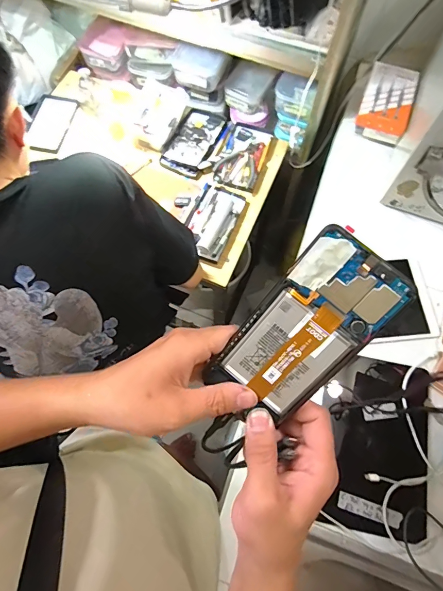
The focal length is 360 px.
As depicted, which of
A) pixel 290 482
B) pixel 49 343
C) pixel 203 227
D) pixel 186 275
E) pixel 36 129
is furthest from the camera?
pixel 36 129

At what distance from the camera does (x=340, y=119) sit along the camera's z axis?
2.913 ft

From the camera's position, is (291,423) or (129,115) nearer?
(291,423)

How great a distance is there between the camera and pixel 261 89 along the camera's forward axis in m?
1.00

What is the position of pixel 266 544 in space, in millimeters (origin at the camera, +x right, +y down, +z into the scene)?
(32, 177, 260)

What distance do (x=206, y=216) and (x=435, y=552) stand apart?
75.0 centimetres

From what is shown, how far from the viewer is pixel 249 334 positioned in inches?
10.71

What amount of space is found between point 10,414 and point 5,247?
32.9cm

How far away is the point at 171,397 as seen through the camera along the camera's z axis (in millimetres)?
264

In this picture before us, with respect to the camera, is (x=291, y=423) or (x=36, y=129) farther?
(x=36, y=129)

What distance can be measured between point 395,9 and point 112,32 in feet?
2.35

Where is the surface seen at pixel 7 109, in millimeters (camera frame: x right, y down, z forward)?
(-317, -276, 539)

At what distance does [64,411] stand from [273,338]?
0.536ft

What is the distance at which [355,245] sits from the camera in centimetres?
23.3

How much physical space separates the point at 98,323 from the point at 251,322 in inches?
16.37

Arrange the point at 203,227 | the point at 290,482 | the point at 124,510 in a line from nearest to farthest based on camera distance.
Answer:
the point at 290,482, the point at 124,510, the point at 203,227

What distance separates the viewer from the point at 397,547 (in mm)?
555

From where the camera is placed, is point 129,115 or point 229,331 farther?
point 129,115

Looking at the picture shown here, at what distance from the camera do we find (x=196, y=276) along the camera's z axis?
772mm

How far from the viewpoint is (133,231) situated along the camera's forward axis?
2.090ft

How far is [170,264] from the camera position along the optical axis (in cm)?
71.7

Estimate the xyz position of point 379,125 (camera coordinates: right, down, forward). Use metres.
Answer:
(0.325, -0.351, 0.751)

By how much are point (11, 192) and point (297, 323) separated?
0.48 m
